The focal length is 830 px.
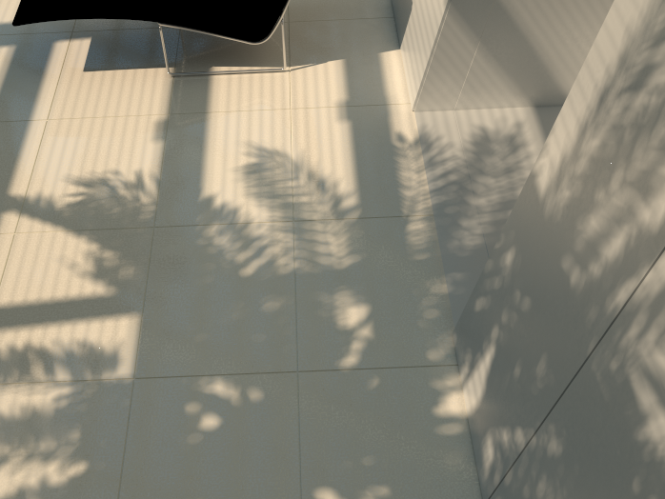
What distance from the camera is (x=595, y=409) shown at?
2750 mm

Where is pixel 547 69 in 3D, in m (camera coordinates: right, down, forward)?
(1.37, -1.13, 5.57)

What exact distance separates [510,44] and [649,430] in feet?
11.5

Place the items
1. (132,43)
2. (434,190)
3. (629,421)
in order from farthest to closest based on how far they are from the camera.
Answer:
1. (132,43)
2. (434,190)
3. (629,421)

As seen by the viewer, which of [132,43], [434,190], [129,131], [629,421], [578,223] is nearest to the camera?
[629,421]

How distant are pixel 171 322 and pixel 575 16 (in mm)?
3076

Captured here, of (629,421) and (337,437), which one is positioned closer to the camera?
(629,421)

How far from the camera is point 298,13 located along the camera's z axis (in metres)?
6.69

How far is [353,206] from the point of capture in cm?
504

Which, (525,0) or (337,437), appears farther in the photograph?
(525,0)

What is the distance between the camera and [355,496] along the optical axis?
3585 millimetres

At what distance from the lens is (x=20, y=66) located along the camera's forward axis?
6.22 meters

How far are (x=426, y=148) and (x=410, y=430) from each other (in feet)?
7.17

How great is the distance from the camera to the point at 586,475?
274 centimetres

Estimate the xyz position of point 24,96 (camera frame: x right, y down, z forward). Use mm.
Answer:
(-2146, -1051, 5932)

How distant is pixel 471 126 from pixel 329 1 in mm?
1899

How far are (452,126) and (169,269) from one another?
214 centimetres

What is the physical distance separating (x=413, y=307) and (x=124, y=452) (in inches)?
65.9

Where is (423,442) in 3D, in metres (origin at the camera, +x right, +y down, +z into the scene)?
(0.43, 0.89, 3.80)

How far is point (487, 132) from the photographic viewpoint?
18.2ft

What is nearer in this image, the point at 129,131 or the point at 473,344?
the point at 473,344

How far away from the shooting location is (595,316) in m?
2.86

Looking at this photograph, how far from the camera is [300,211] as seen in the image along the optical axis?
5.00 meters
